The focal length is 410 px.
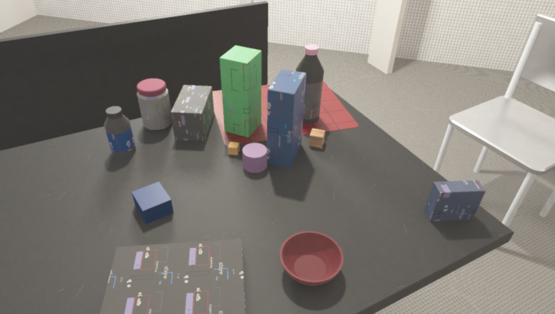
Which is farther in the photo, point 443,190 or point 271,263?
point 443,190

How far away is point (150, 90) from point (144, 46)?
1.335 ft

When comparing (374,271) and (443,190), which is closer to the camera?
(374,271)

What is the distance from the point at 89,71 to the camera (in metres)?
1.20

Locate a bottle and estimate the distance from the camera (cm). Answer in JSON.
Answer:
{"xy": [311, 84], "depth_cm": 92.9}

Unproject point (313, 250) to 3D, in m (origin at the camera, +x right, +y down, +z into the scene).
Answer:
(0.061, 0.155, 0.684)

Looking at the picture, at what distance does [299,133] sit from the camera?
0.89m

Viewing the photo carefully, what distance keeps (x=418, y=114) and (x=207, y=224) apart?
225.4cm

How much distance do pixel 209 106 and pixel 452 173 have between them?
168.1cm

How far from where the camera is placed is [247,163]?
841 millimetres

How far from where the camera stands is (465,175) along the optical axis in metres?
2.21

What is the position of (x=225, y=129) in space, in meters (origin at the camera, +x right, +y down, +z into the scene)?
(-0.122, -0.065, 0.961)

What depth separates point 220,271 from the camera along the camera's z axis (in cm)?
63.3

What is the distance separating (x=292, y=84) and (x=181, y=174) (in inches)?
11.44

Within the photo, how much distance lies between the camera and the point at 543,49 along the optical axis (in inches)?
68.91

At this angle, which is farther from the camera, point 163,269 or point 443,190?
point 443,190

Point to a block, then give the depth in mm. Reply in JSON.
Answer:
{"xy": [152, 202], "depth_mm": 728}

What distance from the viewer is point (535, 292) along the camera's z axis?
5.398ft

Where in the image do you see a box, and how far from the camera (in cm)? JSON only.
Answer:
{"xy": [241, 89], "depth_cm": 87.7}

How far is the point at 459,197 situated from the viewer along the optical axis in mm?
721
